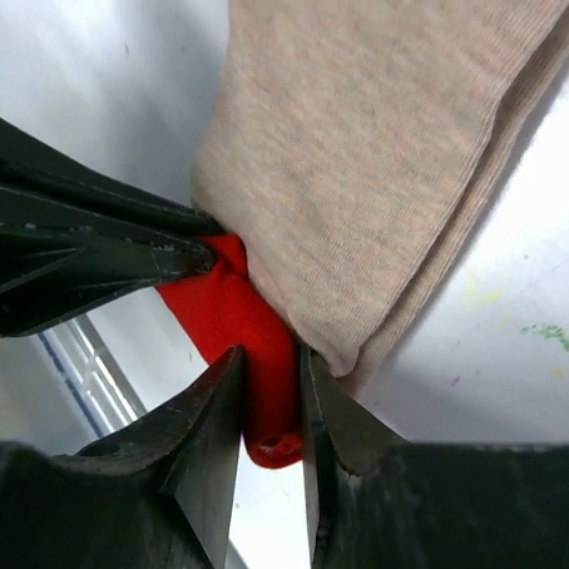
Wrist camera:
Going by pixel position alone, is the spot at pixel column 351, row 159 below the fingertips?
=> no
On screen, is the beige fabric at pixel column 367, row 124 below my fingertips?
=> no
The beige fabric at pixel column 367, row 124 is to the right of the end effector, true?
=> yes
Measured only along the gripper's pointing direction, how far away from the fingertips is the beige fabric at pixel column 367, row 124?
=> 23 millimeters
